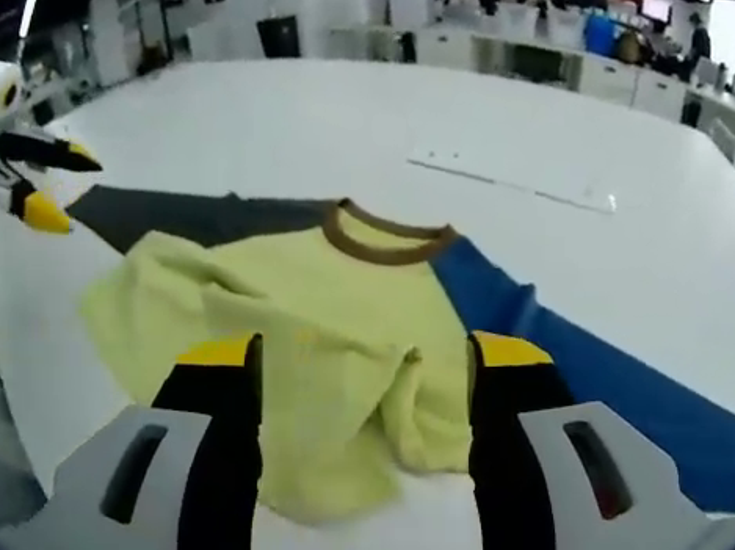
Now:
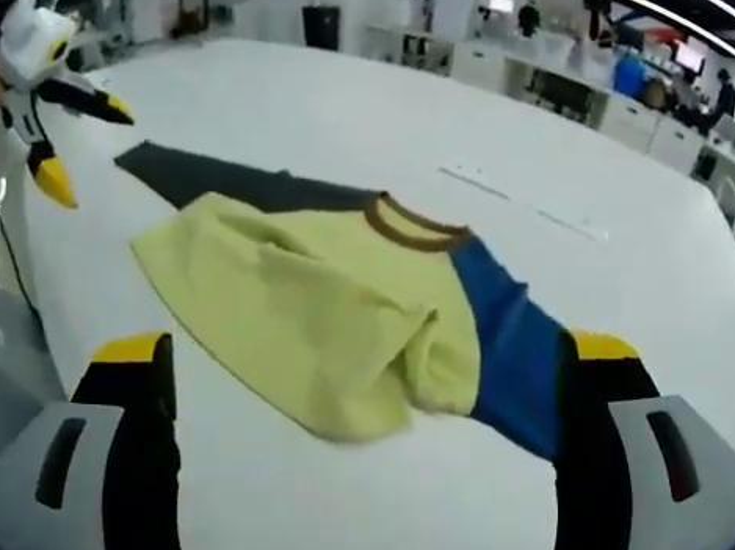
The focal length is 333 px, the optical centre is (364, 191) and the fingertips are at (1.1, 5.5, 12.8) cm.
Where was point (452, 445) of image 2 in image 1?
[448, 512]
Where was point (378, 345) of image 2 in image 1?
[344, 403]
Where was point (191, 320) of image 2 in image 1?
[136, 385]
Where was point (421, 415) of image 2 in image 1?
[414, 480]
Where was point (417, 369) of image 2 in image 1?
[400, 426]
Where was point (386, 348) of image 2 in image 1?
[355, 406]
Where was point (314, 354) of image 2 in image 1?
[270, 420]
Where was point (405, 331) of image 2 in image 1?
[379, 381]
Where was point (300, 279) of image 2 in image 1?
[245, 325]
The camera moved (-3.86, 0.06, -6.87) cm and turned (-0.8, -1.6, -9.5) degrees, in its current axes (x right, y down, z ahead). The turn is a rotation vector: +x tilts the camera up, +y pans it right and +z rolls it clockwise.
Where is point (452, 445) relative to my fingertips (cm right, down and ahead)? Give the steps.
In image 1: (448, 512)
Lens distortion: too large to triangulate
Depth ≈ 18.4 cm
Right of the camera ≈ 6.4 cm
Down from the camera ≈ 18.6 cm
From the fingertips = (right, down, depth) − fingertips = (6.4, 18.6, 18.4) − (1.1, 5.5, 12.8) = (5.3, 13.1, 5.6) cm
Between the fingers? no
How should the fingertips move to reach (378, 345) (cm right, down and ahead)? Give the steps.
In image 1: (344, 403)
Lens distortion: too large to triangulate
Depth ≈ 23.2 cm
Right of the camera ≈ 1.1 cm
Down from the camera ≈ 11.6 cm
From the fingertips = (right, down, depth) − fingertips = (1.1, 11.6, 23.2) − (1.1, 5.5, 12.8) = (0.0, 6.1, 10.4) cm
Between the fingers? no
